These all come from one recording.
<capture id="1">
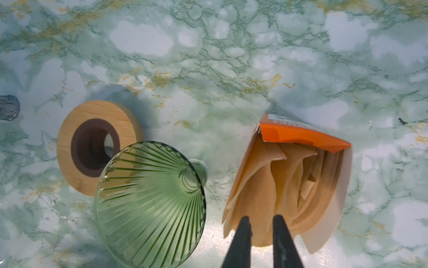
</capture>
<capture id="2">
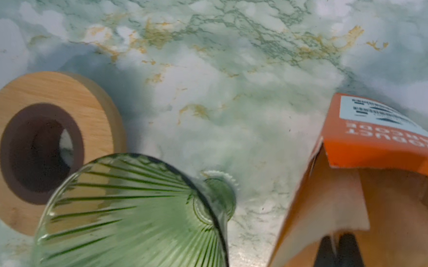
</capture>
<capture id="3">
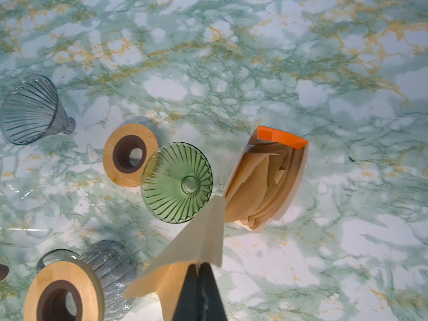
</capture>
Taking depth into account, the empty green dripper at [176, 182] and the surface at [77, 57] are 337 millimeters apart.
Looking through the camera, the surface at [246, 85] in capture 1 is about 228 millimeters away.
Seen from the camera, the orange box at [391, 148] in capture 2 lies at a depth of 89 millimeters.
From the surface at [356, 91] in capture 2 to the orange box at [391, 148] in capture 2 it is 115 millimeters.
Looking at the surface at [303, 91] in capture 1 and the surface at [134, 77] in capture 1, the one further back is the surface at [134, 77] in capture 1.
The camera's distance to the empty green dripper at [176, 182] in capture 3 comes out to 334 millimeters.
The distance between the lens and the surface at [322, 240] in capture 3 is 308 millimeters.
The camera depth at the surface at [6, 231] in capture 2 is 326 millimeters.
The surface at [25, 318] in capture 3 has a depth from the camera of 234 millimeters.
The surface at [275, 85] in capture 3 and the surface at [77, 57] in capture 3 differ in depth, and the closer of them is the surface at [275, 85] in capture 3.
